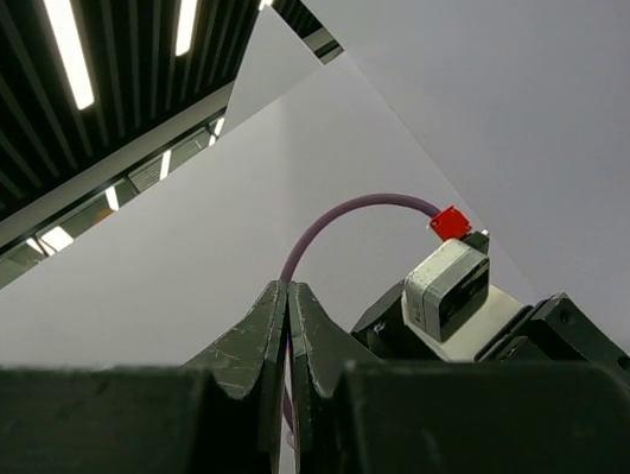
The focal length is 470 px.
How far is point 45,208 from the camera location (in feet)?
11.80

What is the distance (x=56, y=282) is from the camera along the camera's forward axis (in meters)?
0.84

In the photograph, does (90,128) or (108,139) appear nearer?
(90,128)

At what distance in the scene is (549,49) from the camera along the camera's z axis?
0.74 m

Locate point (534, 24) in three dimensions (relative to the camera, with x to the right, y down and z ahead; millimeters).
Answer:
(341, -331, 734)

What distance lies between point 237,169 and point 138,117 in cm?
290.5

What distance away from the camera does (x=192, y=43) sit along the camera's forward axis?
9.979ft

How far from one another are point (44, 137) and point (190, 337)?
2.61 meters

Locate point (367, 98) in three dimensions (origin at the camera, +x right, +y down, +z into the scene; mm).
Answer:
(121, -324, 1091)

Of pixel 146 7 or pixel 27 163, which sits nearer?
pixel 146 7

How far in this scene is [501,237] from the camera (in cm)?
113.4

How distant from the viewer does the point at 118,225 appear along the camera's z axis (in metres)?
0.88

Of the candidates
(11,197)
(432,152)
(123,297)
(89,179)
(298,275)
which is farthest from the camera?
(89,179)

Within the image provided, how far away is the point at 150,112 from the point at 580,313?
3.73 m

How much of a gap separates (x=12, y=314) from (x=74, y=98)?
221.5 cm

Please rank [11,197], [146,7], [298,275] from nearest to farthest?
[298,275], [146,7], [11,197]

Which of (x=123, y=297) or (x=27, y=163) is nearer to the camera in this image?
(x=123, y=297)

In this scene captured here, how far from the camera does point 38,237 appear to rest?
3.74 metres

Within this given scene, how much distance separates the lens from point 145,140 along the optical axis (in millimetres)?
3846

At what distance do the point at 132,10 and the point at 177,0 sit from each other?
0.875 ft

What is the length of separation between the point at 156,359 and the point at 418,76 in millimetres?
775

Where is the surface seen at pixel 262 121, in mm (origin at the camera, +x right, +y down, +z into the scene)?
(-114, -250, 1004)

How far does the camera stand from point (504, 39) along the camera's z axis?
788 millimetres
